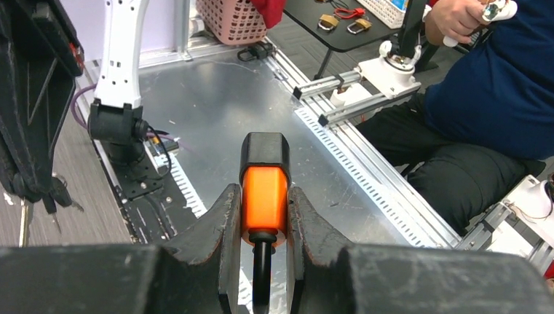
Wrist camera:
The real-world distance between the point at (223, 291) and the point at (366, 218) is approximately 64.1 centimeters.
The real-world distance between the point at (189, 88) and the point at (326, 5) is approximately 82.6 centimeters.
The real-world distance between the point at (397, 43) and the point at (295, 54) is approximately 143.3 centimeters.
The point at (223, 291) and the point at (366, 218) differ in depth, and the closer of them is the point at (223, 291).
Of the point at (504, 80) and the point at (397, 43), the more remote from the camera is the point at (397, 43).
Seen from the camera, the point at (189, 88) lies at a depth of 78.5 centimeters.
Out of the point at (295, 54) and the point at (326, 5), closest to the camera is the point at (326, 5).
